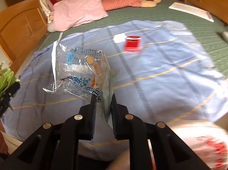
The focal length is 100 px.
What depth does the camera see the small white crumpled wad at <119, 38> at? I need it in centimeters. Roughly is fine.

Approximately 47 centimeters

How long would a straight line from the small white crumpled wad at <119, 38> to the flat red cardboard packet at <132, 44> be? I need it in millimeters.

Approximately 83 millimeters

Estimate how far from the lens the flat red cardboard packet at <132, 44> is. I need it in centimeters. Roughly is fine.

Approximately 41 centimeters

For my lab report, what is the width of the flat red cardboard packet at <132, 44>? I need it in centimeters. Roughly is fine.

Approximately 6 centimeters

